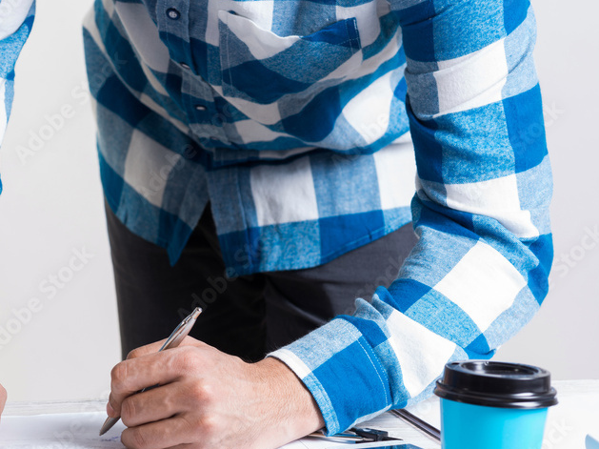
What distance is point (309, 403) from the camera at? In centimetres, please. Just the number. Answer: 101.0
In this picture, how far from the camera is the black trousers? In centimetres, please. Just the number. Answer: 146.6
Report the depth value at the coffee cup located at (490, 440). In centimetres, please. Just the number. Answer: 79.8
Give the 3D distance separating the black trousers located at (240, 298) and the coffee cup located at (490, 440). In centimetres, please. Just the number. Answer: 68.2
is point (227, 67) nearer to camera compared to point (170, 378) Answer: no
How far off is point (303, 3) from whoever took this picture? In centimetres, please. Just the number. Answer: 113.7
Tell me the distance between point (170, 378) and point (227, 67). In centimetres, please. Just the number. Answer: 35.1
